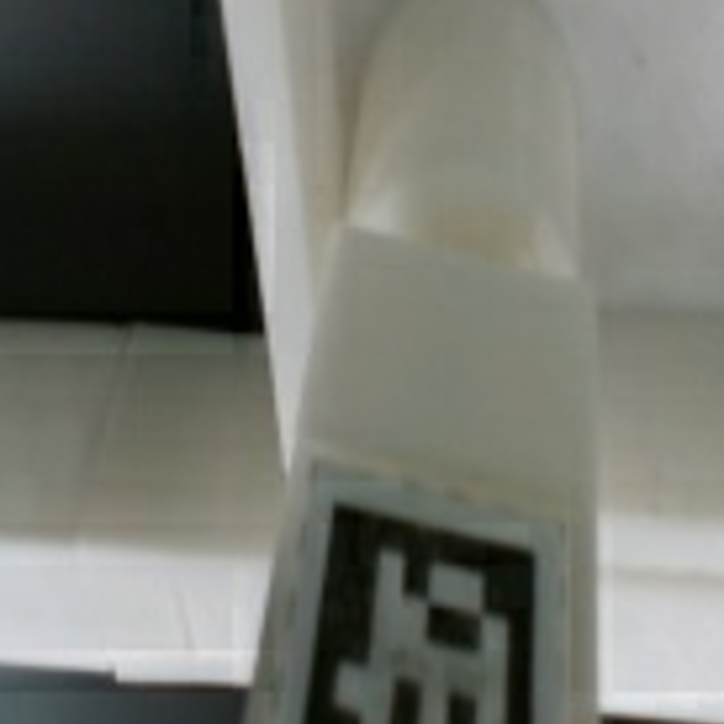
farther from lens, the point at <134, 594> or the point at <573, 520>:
The point at <134, 594>
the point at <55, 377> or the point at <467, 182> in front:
The point at <467, 182>
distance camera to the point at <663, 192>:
5.0 inches
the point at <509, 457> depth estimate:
3.3 inches
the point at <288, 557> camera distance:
3.1 inches
